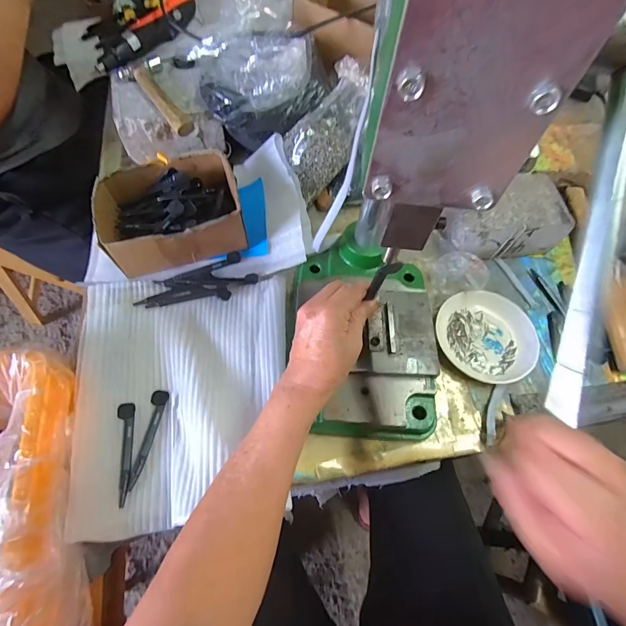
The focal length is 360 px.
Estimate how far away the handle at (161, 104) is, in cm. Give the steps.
Opposite edges: (134, 70), (190, 133)
Real span ≈ 11.4 cm
Span in the image = √((190 − 134)² + (133 − 70)²) = 84 px
Depth = focal length × real span / span in the image = 360 × 11.4 / 84 = 48.9 cm
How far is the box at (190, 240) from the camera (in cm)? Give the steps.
Opposite edges: (95, 232), (238, 196)
Real span ≈ 18.8 cm
Span in the image = √((238 − 95)² + (232 − 196)²) = 147 px
Depth = focal length × real span / span in the image = 360 × 18.8 / 147 = 46.0 cm
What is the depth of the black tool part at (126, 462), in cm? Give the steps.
Opposite edges: (123, 403), (123, 506)
Real span ≈ 10.3 cm
Span in the image = 506 − 403 = 103 px
Depth = focal length × real span / span in the image = 360 × 10.3 / 103 = 36.0 cm
